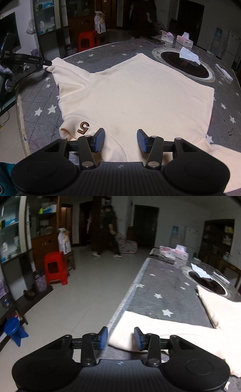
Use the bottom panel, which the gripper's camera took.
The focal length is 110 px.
What's the distance between the white sack @ <64, 241> and the red plastic stool @ <56, 267>, in m? Just the number.
0.51
Does the camera see pixel <184, 226> from a shorter distance than the white sack @ <64, 241>? Answer yes or no.
No.
What's the distance to the red plastic stool @ <56, 267> from the camera position, in m? Just the number.
1.46
Find the depth of pixel <74, 277>. [m] Just the number.
1.82
